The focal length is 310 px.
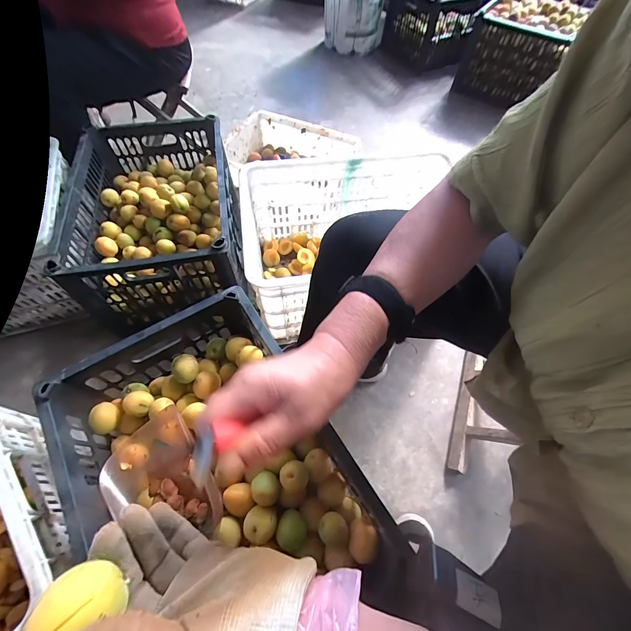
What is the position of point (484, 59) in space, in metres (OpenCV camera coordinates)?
(0.730, -1.103, 1.358)

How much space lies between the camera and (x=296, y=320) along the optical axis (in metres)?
0.734

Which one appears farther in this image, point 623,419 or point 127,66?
point 127,66

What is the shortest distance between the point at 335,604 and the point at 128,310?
2.429 feet

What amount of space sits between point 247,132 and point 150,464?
1066mm

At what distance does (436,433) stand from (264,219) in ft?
2.258

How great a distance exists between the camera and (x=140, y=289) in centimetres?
68.4

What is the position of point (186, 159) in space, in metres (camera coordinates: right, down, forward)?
(-0.376, -0.454, 0.919)

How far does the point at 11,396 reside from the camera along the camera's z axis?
716 mm

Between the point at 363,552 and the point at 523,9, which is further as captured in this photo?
the point at 523,9

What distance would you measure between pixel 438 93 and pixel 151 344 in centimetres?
162.7

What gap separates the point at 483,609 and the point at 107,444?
592mm

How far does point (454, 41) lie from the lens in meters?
1.614

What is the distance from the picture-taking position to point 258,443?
0.655ft

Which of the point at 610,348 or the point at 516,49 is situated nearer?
the point at 610,348

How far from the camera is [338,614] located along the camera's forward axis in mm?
168

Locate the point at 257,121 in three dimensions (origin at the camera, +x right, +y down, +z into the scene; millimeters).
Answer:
(-209, -691, 1123)

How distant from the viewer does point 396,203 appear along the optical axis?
88.9cm

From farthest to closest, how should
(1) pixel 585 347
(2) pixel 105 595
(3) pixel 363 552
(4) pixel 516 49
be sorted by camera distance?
(4) pixel 516 49, (3) pixel 363 552, (1) pixel 585 347, (2) pixel 105 595

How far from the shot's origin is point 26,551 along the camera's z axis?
0.382 metres

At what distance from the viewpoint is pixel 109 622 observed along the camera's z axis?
14.6cm

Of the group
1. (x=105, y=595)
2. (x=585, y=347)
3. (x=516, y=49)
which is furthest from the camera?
(x=516, y=49)

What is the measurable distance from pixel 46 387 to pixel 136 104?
966 mm
